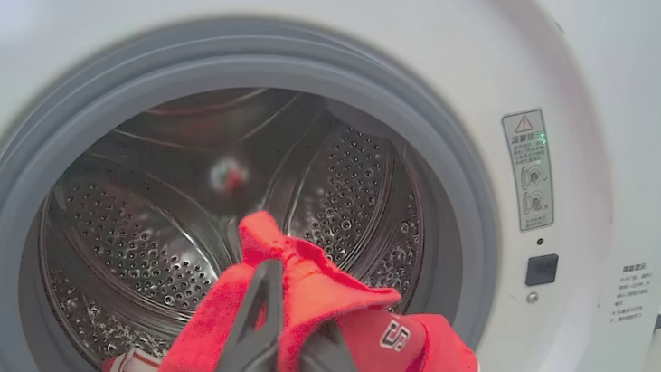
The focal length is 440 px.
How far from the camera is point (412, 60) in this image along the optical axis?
24.4 centimetres

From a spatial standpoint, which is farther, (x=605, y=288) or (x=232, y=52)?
(x=605, y=288)

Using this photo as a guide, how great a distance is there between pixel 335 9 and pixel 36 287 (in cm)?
24.7

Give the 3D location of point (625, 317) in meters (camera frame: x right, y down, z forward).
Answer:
(0.206, 0.092, 0.322)

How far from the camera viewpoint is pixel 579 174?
28.2cm

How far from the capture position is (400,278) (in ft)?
1.041

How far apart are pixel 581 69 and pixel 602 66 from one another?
0.039 ft

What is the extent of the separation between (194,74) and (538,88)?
7.39 inches

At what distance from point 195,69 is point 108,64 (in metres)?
0.042

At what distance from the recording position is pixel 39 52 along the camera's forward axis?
0.646 feet

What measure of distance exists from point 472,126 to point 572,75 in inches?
2.31

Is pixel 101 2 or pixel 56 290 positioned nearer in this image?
pixel 101 2

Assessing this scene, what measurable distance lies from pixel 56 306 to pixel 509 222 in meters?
0.305

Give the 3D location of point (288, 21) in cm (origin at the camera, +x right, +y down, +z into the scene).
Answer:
(-2.1, -8.1, 22.4)

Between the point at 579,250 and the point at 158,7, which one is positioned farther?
the point at 579,250

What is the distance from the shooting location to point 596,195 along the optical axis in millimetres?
286

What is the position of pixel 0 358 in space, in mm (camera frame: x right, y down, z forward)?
(-196, 102, 231)

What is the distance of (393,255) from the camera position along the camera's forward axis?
1.035ft

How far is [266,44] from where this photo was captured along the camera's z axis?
22.3 cm

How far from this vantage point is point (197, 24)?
213 mm

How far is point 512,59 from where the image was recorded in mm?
255
